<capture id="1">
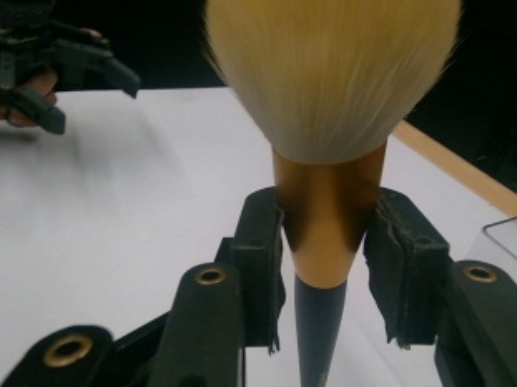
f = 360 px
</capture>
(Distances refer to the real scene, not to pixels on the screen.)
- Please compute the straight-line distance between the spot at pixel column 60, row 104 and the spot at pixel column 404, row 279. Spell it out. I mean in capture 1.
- fifty-four centimetres
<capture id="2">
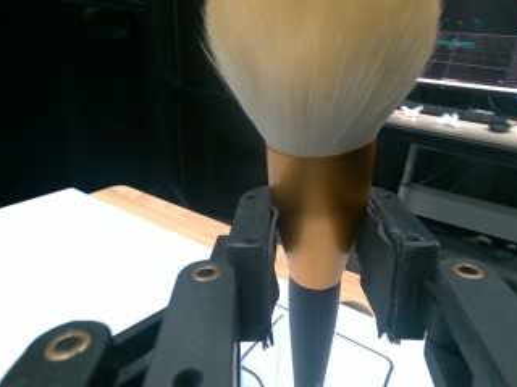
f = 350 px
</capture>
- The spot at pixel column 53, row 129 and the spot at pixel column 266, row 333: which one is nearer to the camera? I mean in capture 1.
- the spot at pixel column 266, row 333
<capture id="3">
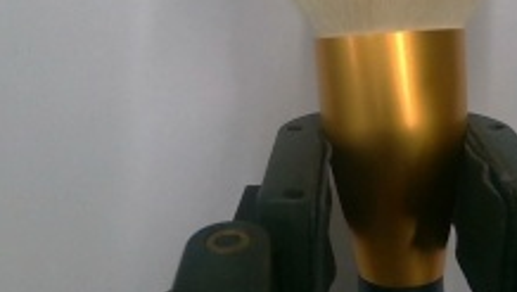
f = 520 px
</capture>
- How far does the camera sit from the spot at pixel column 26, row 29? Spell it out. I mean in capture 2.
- one hundred fifteen centimetres
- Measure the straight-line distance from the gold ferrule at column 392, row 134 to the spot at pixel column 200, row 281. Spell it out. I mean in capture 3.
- four centimetres
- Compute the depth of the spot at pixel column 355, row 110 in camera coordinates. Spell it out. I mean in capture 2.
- seven centimetres
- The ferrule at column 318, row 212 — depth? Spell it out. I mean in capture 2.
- nine centimetres
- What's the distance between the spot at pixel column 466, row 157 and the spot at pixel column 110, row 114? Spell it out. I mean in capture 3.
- nine centimetres
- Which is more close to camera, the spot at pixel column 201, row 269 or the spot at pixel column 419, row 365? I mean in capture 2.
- the spot at pixel column 201, row 269
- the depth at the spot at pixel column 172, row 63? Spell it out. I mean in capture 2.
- one hundred forty-six centimetres
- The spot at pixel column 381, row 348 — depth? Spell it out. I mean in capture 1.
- twenty-five centimetres
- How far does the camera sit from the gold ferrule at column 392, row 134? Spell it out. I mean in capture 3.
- eight centimetres
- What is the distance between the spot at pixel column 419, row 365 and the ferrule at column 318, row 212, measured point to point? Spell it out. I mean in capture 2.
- thirty-three centimetres
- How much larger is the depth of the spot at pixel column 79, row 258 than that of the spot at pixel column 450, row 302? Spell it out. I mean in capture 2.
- forty-two centimetres
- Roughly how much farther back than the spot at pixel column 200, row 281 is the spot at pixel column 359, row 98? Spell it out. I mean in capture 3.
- two centimetres
